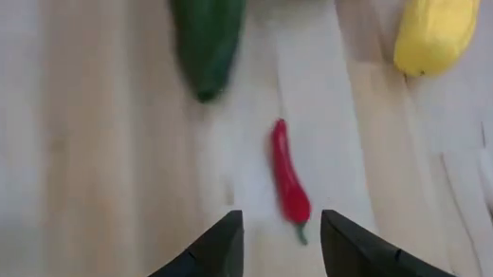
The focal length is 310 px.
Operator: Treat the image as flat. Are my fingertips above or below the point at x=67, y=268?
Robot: above
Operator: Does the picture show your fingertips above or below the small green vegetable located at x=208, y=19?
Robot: below
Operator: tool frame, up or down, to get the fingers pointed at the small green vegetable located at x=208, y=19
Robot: up
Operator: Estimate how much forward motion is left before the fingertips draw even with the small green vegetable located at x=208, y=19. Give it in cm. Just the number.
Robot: 8.2
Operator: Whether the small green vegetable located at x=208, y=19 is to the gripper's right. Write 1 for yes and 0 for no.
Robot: 0
